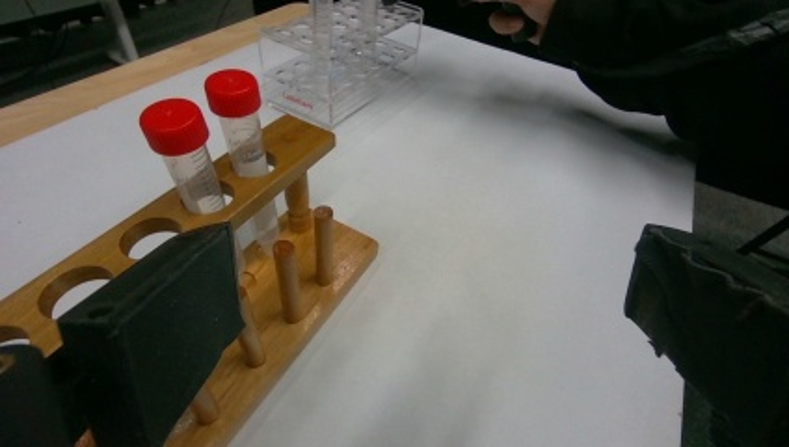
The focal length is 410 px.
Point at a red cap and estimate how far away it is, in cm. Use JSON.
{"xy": [231, 84], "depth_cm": 16.1}
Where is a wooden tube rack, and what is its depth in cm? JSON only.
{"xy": [296, 142], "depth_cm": 21.5}
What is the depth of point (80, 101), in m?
0.41
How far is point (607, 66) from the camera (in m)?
0.36
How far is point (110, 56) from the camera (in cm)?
161.5
